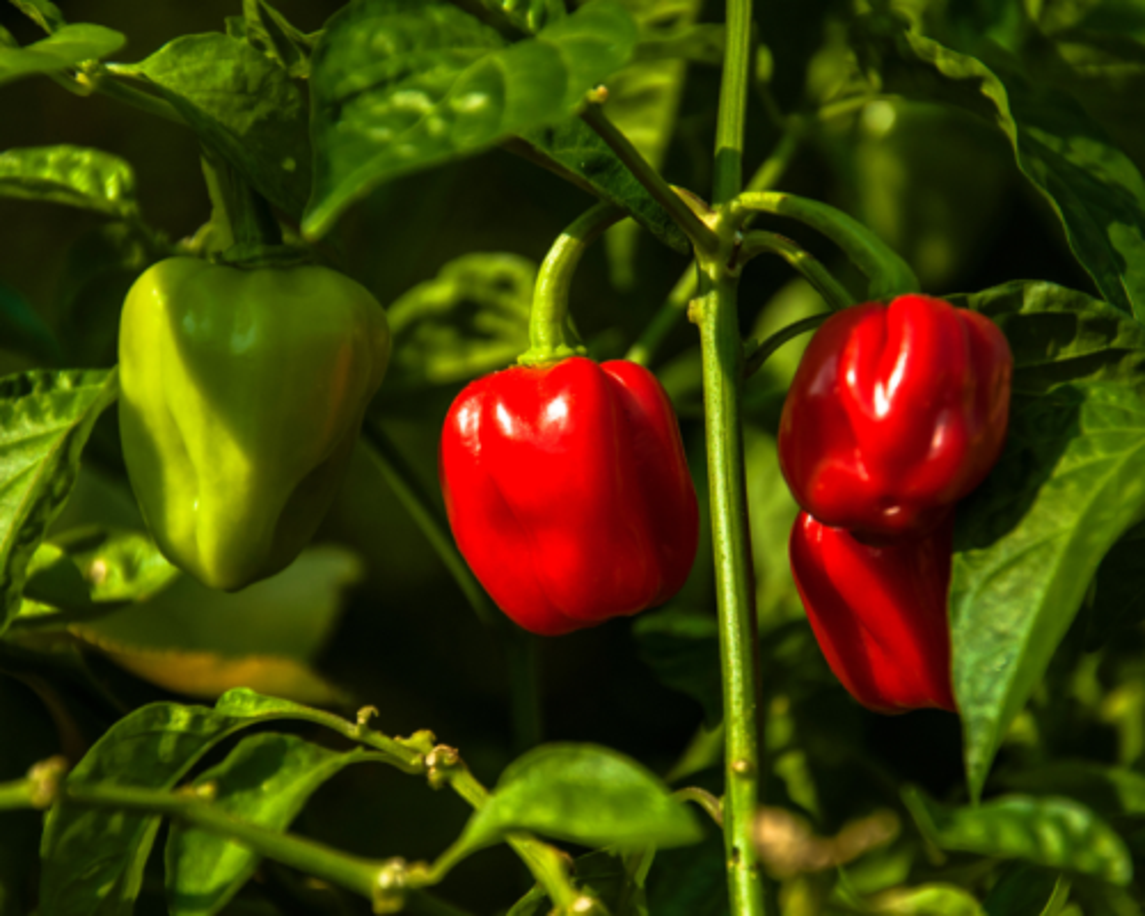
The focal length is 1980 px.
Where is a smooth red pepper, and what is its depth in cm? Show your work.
Pixel: (569, 491)
Edge pixels: (516, 367), (624, 612)
Apparent size = sqrt((624 - 516)^2 + (612 - 367)^2) = 268 px
True size: about 3.9 cm
Distance from the camera = focal length * true size / apparent size = 1980 * 3.9 / 268 = 28.8 cm
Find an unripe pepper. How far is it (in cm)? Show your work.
Pixel: (243, 408)
Edge pixels: (209, 585), (271, 269)
Apparent size = sqrt((271 - 209)^2 + (585 - 269)^2) = 322 px
True size: about 5.0 cm
Distance from the camera = focal length * true size / apparent size = 1980 * 5.0 / 322 = 30.7 cm
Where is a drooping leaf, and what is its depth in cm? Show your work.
Pixel: (234, 630)
Edge pixels: (88, 644), (337, 617)
Apparent size = sqrt((337 - 88)^2 + (644 - 617)^2) = 250 px
True size: about 4.8 cm
Distance from the camera = focal length * true size / apparent size = 1980 * 4.8 / 250 = 38.0 cm
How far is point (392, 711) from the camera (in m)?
0.469
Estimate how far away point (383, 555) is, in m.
0.497
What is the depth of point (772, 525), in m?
0.434
